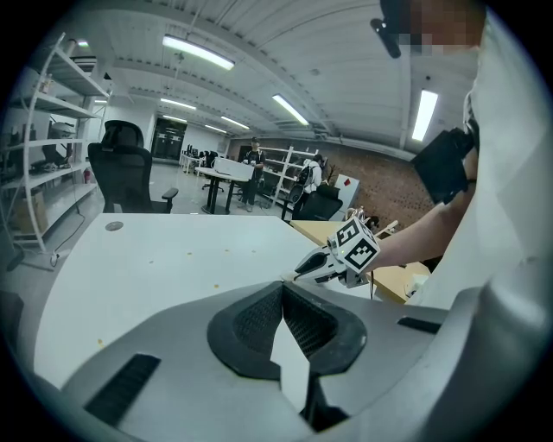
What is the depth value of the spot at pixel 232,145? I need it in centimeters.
Approximately 498 centimeters

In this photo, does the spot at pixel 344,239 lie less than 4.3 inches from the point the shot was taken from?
No

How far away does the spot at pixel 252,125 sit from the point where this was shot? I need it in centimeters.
Approximately 453 centimeters

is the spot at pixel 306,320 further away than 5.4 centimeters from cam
Yes

